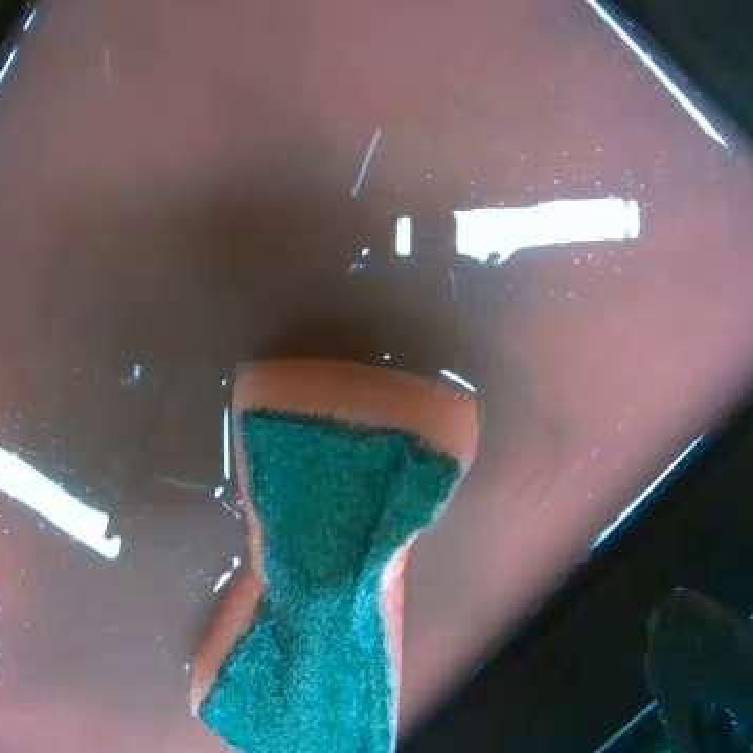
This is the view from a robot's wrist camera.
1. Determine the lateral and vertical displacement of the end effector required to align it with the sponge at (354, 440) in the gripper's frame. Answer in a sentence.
To point right at the sponge at (354, 440), I need to shift 0.3 inches right and 0.1 inches up.
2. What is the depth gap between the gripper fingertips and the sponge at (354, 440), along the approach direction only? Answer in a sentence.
The gripper's remaining advance to be level with the sponge at (354, 440) is 1.7 inches.
